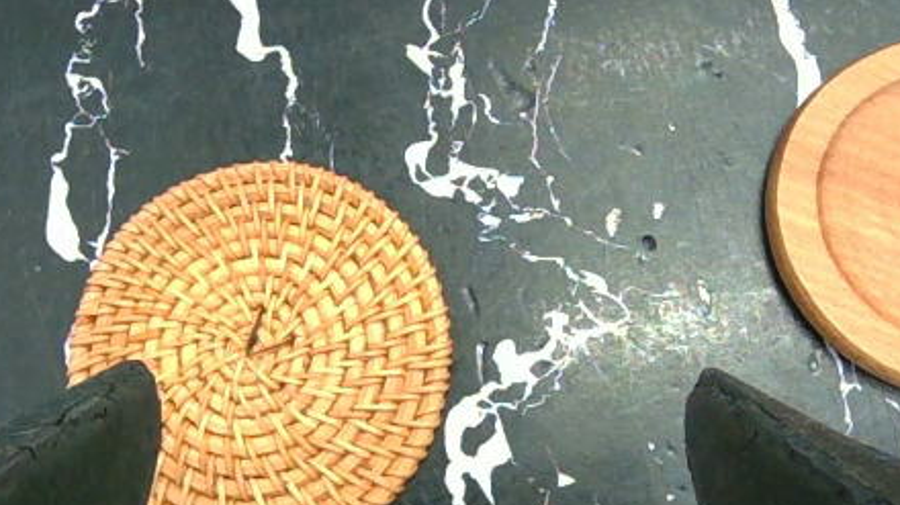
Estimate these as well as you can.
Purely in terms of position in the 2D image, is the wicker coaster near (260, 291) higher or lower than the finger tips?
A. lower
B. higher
B
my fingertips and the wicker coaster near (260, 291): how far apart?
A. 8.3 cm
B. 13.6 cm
A
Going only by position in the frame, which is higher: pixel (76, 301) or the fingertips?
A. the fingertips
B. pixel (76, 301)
B
